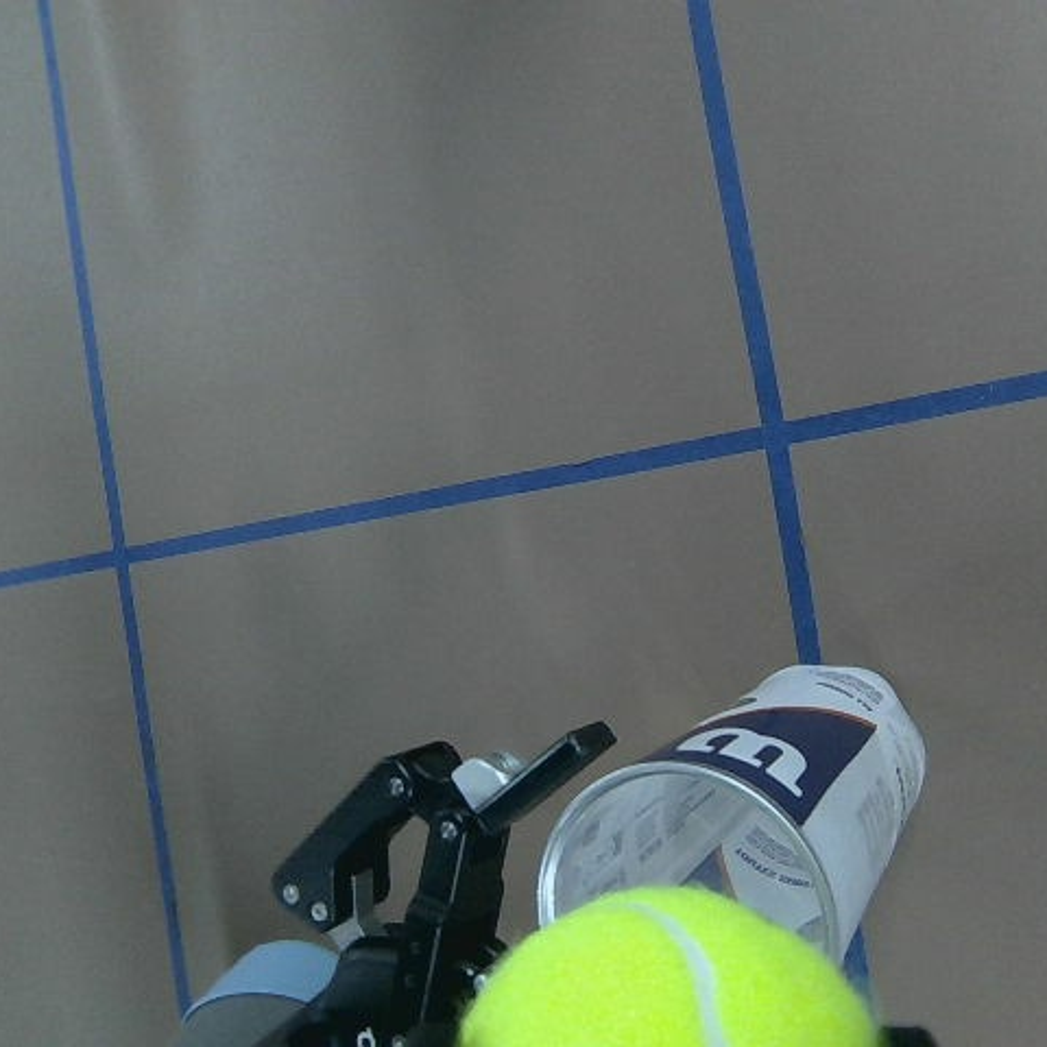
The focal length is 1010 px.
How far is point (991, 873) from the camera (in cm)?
41.1
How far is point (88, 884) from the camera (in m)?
0.629
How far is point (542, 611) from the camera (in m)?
0.490
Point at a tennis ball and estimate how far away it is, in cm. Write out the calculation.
Location: (648, 965)
Endpoints: (496, 967), (836, 967)
Apparent size = 836 - 496 = 340 px
Actual size ~ 5.0 cm
Distance from the camera = focal length * actual size / apparent size = 1010 * 5.0 / 340 = 14.9 cm
